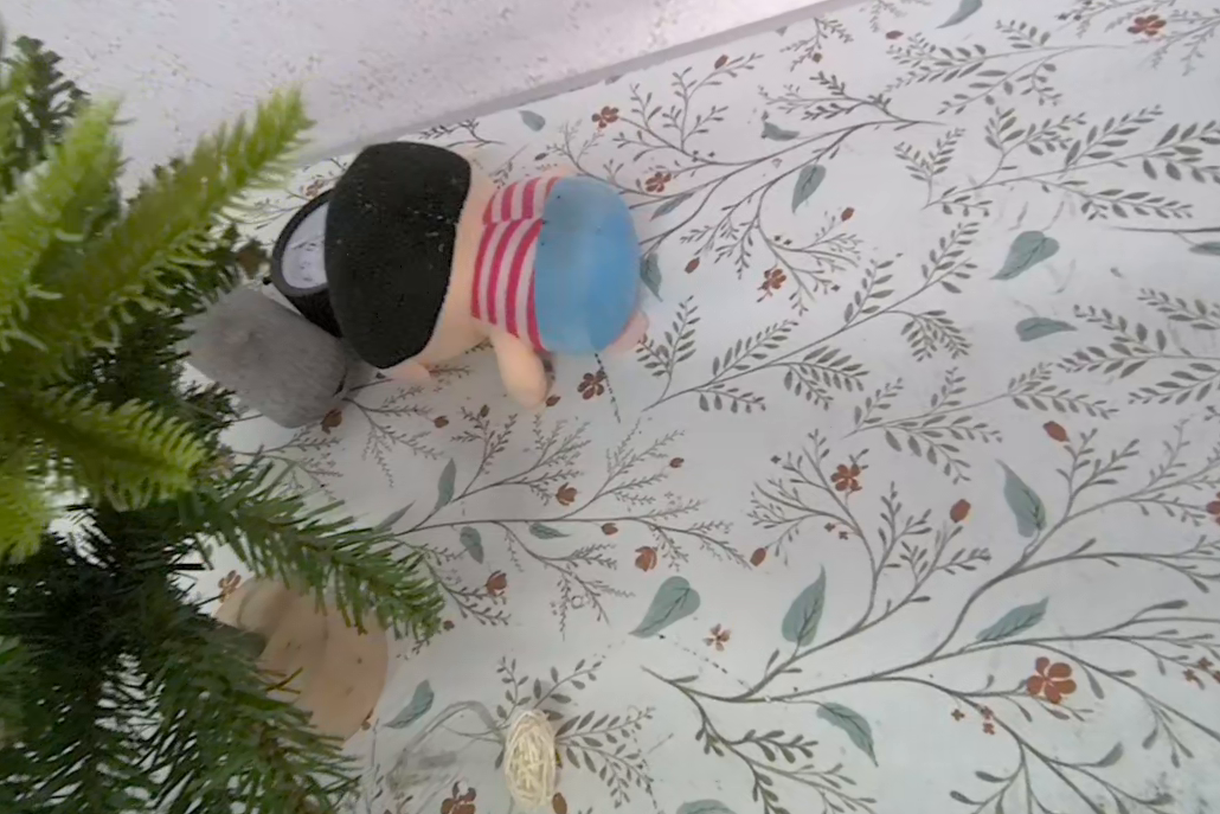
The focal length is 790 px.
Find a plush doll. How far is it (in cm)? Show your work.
Pixel: (460, 264)
Edge pixels: (323, 244), (639, 308)
Apparent size = √((639 − 323)² + (308 − 244)²) = 322 px
Real size ≈ 16.7 cm
Distance from the camera = focal length × real size / apparent size = 790 × 16.7 / 322 = 41.0 cm
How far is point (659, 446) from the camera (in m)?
0.398
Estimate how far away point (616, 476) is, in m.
0.399
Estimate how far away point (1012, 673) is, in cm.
29.9
